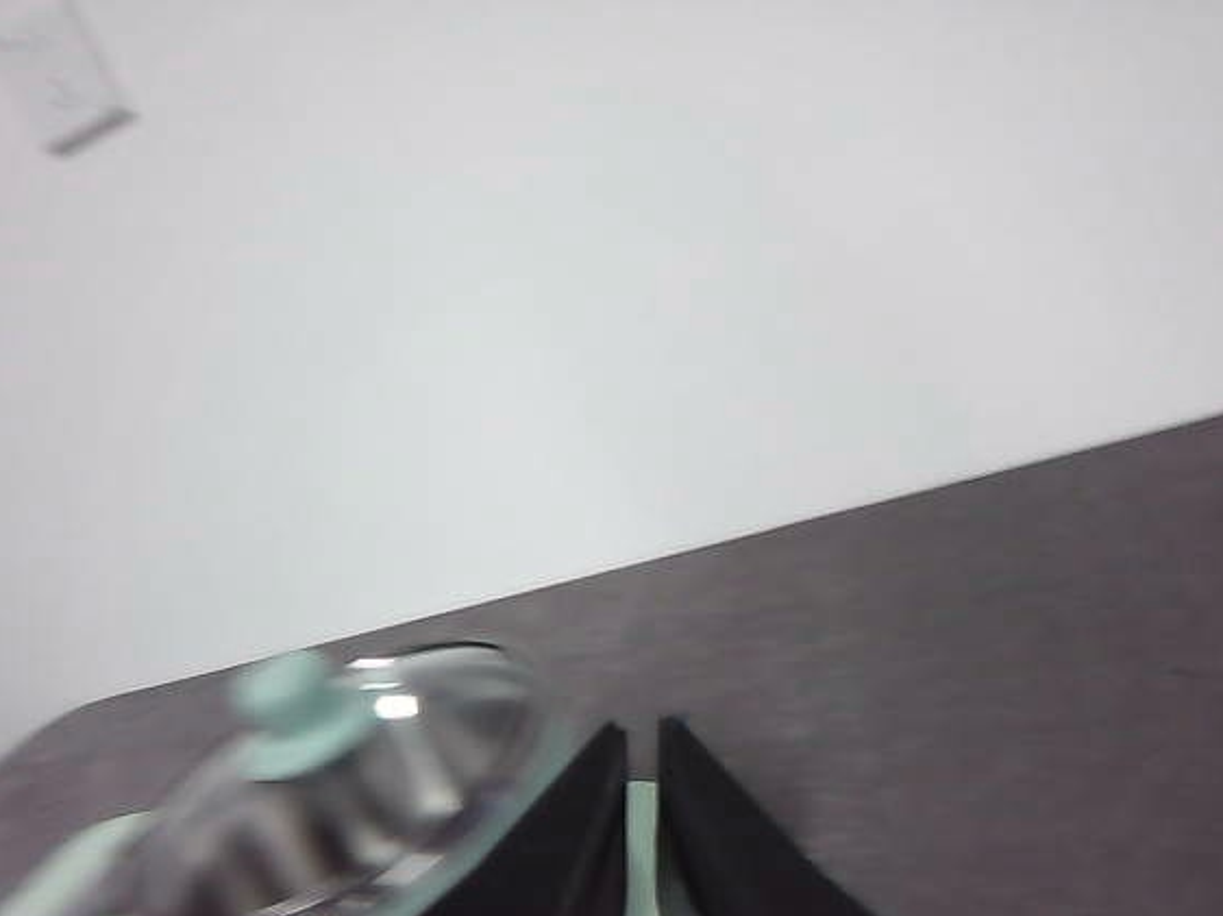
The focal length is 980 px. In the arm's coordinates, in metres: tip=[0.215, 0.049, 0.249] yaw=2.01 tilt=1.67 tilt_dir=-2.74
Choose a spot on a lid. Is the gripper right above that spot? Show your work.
Lid: at (349, 795)
Going straight down, the gripper lands: below the image
Gap right in the image ≈ -0.136 m
Gap up in the image ≈ 0.188 m
Image right, in the arm's axes = (cos(yaw), sin(yaw)) = (cos(2.01), sin(2.01)) = (-0.425, 0.905)
Image up, in the arm's axes = (-sin(yaw), cos(yaw)) = (-0.905, -0.425)
Move = gap right × image right + gap up × image up = -0.136 × (-0.425, 0.905) + 0.188 × (-0.905, -0.425) = (-0.112, -0.203) m
Goal = tip + move = (0.215, 0.049) + (-0.112, -0.203) = (0.103, -0.154) m
Distance to move = √((-0.112)² + (-0.203)²) = 0.232 m
Lined up (within 0.02 m)? 0.232 ≥ 0.02, so no
